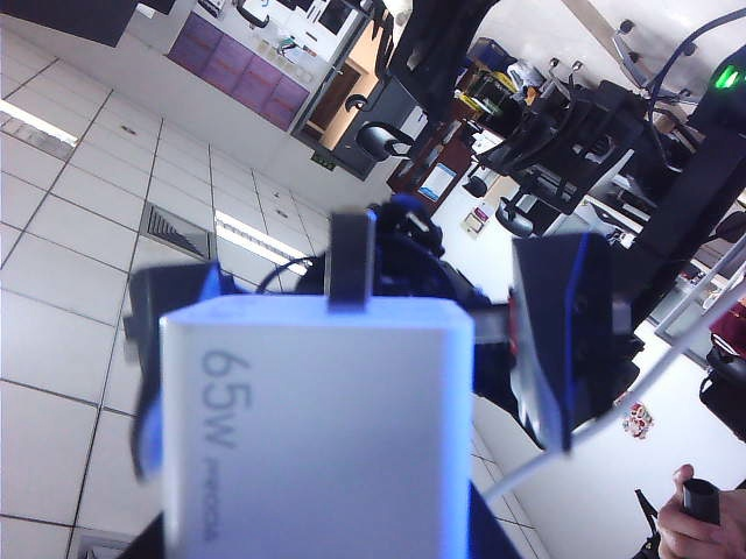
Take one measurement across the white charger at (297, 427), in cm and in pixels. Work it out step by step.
Actual size ~ 4.1 cm
Edge pixels: (164, 427), (469, 427)
Size in the image = 469 - 164 = 305 px
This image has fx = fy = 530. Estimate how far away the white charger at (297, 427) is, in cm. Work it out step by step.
Depth = focal length * actual size / size in the image = 530 * 4.1 / 305 = 7.1 cm
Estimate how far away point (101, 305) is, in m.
2.883
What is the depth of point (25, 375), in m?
2.243
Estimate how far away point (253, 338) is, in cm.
7.0
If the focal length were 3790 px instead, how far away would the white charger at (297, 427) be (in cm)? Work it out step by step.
Depth = focal length * actual size / size in the image = 3790 * 4.1 / 305 = 50.9 cm
